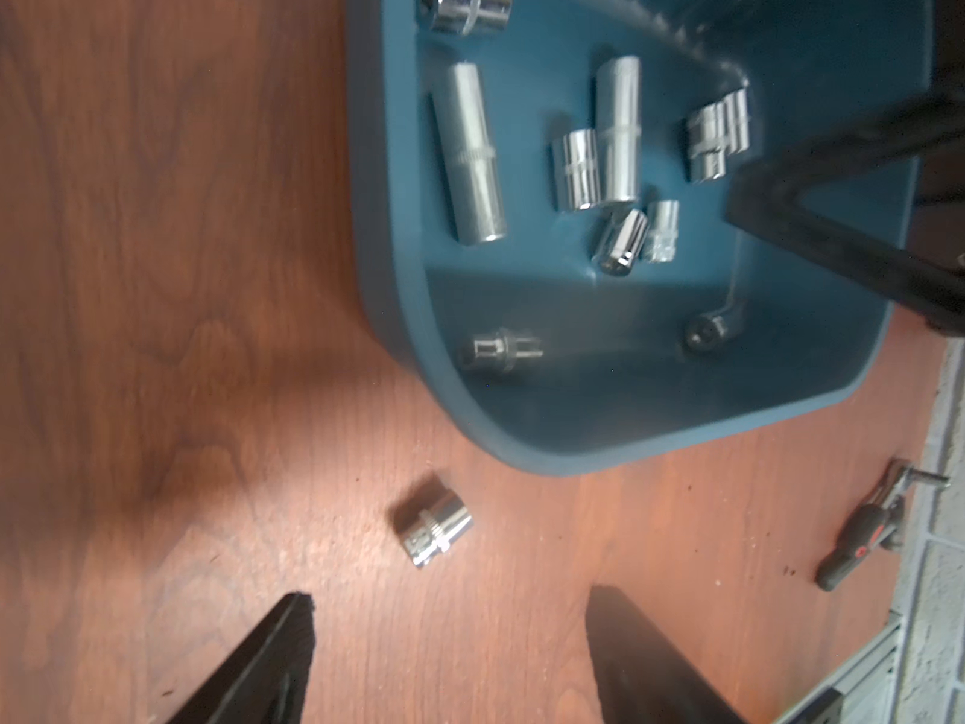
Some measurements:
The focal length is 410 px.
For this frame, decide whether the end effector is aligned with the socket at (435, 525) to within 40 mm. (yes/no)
yes
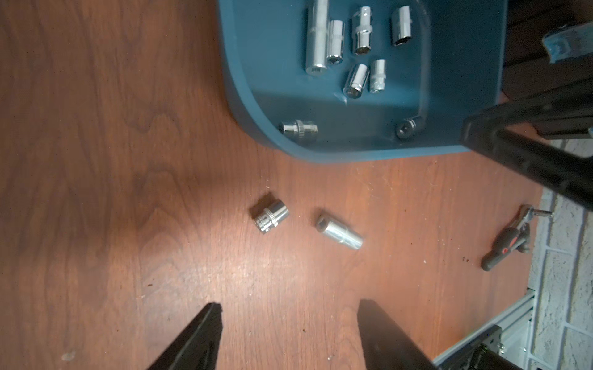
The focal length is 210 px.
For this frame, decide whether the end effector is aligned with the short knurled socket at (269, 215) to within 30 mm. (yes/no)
yes
